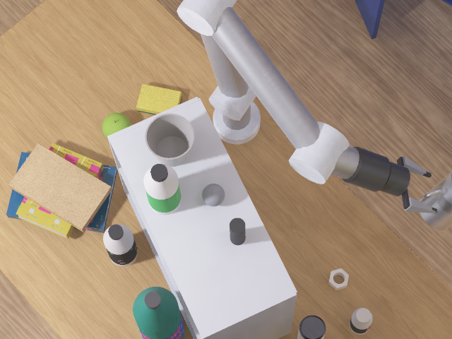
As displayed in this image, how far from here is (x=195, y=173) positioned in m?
2.288

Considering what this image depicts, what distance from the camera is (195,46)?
9.030 feet

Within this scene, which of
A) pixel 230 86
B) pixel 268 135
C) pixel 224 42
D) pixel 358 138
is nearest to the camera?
pixel 224 42

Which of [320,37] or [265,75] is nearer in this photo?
[265,75]

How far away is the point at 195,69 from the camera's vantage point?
8.968 feet

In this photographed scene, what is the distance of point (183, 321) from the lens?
2543 millimetres

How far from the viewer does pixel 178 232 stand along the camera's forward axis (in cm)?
225.0

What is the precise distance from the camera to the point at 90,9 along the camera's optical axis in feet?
9.147

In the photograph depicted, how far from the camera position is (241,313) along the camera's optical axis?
2198mm

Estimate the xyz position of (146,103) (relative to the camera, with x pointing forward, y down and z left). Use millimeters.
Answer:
(2681, -147, 176)

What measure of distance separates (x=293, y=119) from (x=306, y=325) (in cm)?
44.5

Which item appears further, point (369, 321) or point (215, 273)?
point (369, 321)

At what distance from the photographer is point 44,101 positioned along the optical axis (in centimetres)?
271.5

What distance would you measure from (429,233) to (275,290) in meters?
1.116

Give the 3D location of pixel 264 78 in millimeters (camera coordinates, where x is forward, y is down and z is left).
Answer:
(2202, -165, -70)

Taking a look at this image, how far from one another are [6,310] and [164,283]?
768mm

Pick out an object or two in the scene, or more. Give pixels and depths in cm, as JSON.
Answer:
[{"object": "cup", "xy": [169, 138], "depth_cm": 230.8}, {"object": "sponge", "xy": [157, 99], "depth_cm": 268.3}]

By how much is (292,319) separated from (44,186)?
1.985 feet
